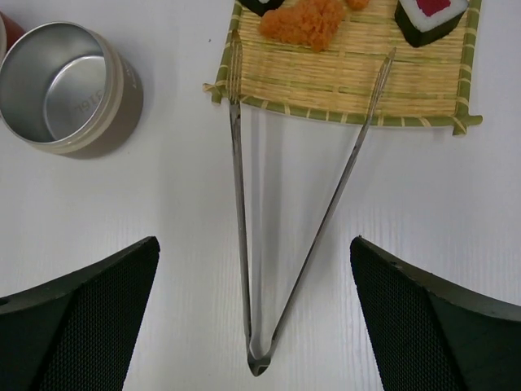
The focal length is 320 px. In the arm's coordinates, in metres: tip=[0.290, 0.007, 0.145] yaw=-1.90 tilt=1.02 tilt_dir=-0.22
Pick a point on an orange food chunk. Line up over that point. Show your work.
Orange food chunk: pixel (310, 24)
Spot straight below the gripper: (279, 242)
Offset right in the image ≈ 0.030 m
Offset up in the image ≈ 0.176 m
Image right, in the arm's axes = (cos(yaw), sin(yaw)) = (cos(-1.90), sin(-1.90)) = (-0.323, -0.946)
Image up, in the arm's axes = (-sin(yaw), cos(yaw)) = (0.946, -0.323)
Move = offset right * image right + offset up * image up = 0.030 * (-0.323, -0.946) + 0.176 * (0.946, -0.323) = (0.157, -0.085) m
New position = tip + move = (0.290, 0.007) + (0.157, -0.085) = (0.447, -0.078) m
Distance to move = sqrt(0.157^2 + (-0.085)^2) = 0.179 m
Lined up before moving (within 0.02 m)? 0.179 >= 0.02, so no
